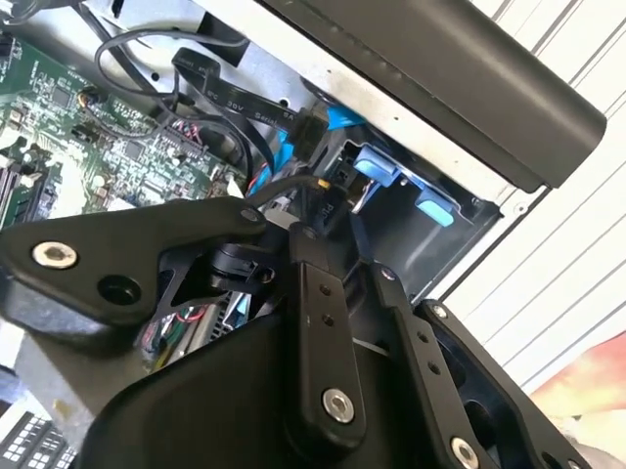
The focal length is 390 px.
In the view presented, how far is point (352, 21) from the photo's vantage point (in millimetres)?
121

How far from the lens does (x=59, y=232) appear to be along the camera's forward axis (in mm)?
74

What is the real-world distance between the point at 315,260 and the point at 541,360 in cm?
39.3

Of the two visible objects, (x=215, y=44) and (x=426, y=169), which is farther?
(x=215, y=44)

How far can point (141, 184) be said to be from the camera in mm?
306

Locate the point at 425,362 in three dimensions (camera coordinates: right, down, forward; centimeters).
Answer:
(2.6, 2.9, 8.7)

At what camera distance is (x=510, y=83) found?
0.427 ft

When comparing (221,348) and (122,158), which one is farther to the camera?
(122,158)

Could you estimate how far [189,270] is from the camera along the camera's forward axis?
0.342 feet

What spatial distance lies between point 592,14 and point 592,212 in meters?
0.152

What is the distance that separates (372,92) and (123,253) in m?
0.095

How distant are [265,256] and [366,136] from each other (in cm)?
7.2

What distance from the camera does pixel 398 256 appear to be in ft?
0.718

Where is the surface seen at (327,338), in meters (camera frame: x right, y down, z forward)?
(0.003, 0.022, 0.080)

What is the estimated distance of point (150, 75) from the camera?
0.281m

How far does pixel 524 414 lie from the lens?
88 millimetres

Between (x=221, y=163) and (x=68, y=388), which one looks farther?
(x=221, y=163)
